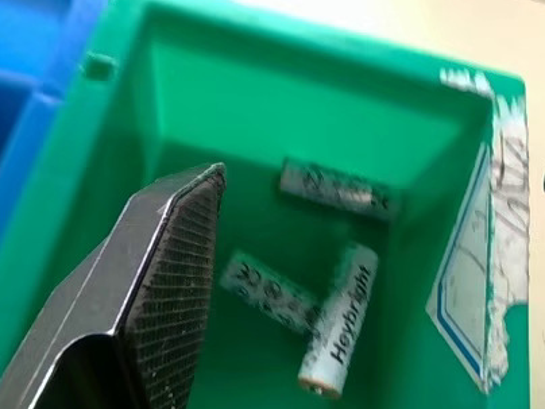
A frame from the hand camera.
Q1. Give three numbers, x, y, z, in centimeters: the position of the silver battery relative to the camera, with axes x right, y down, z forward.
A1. (2.3, 1.9, 20.7)

